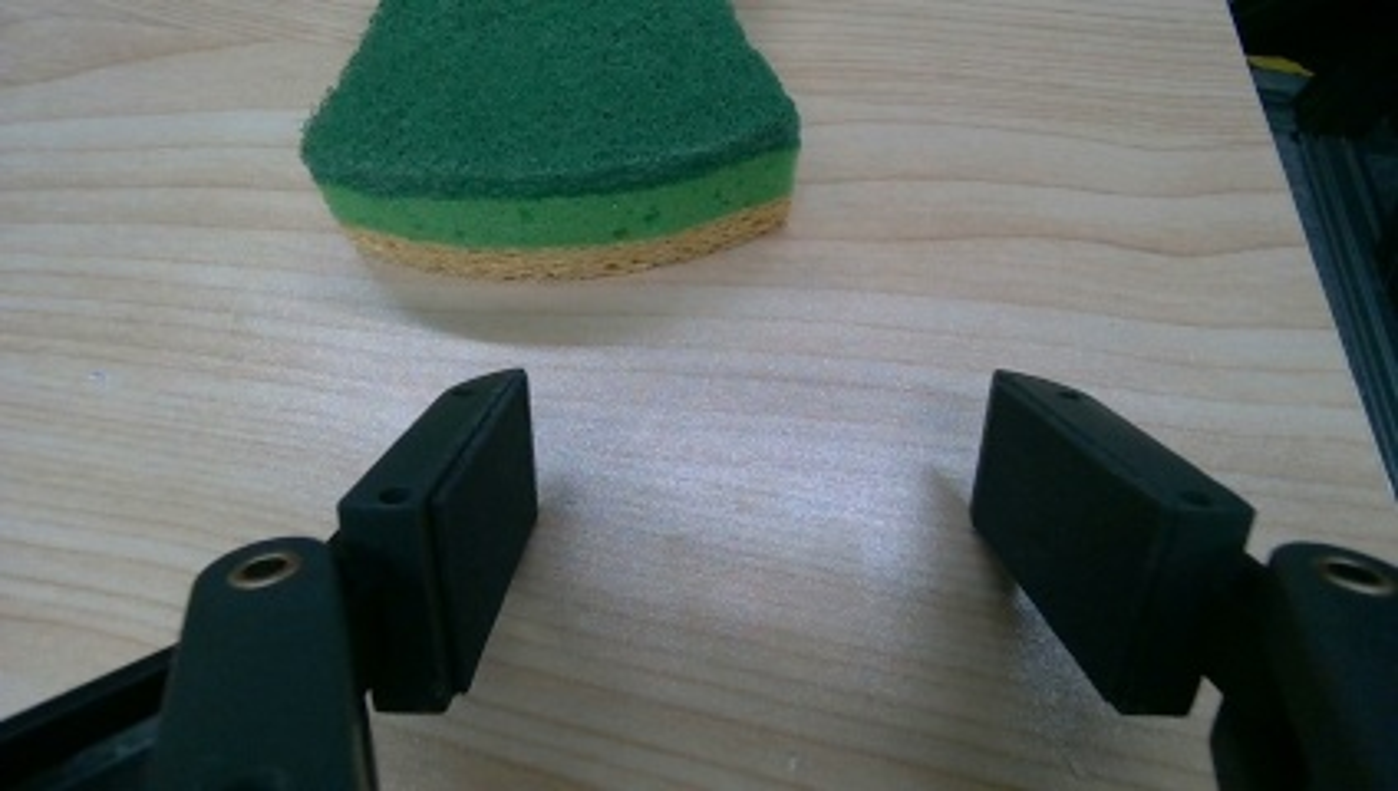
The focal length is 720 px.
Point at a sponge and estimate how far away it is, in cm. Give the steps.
Location: (552, 123)
Edges: (301, 140), (799, 140)
Apparent span = 799 - 301 = 498 px
Physical span ≈ 7.7 cm
Distance from the camera = focal length · physical span / apparent span = 720 · 7.7 / 498 = 11.1 cm
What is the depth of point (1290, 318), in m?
0.126
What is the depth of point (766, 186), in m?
0.121
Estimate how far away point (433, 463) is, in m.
0.070
